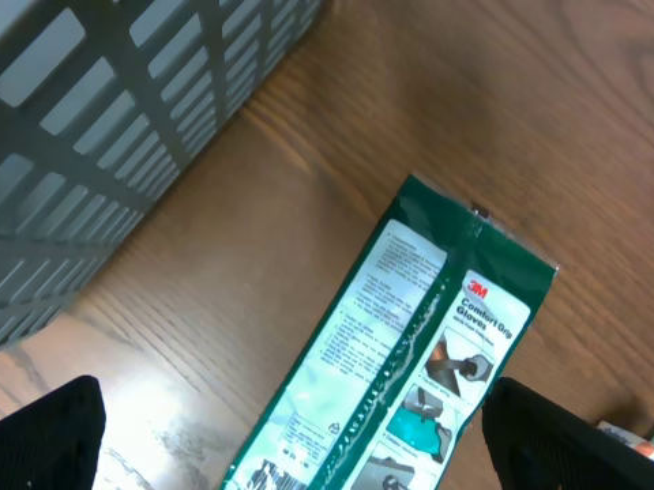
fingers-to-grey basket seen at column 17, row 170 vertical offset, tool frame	Up by 0.036 m.
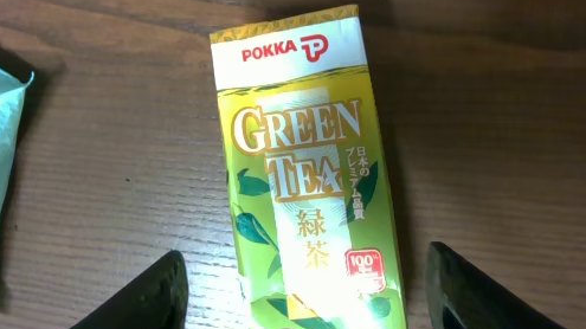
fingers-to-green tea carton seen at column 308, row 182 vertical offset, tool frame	Up by 0.004 m.
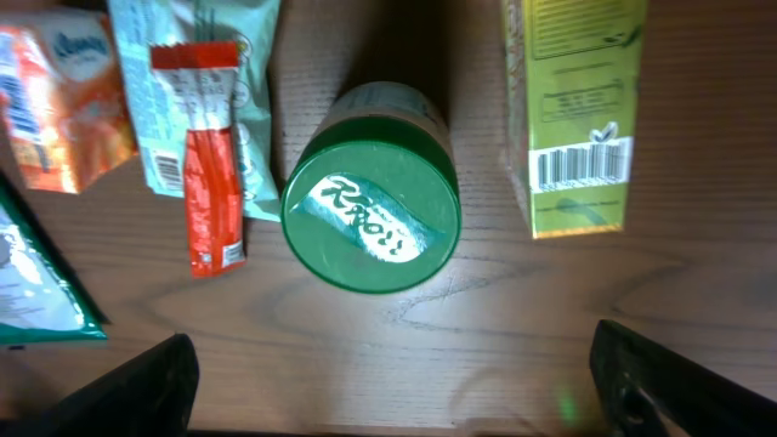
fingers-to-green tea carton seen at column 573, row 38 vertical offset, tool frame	Up by 0.071 m.
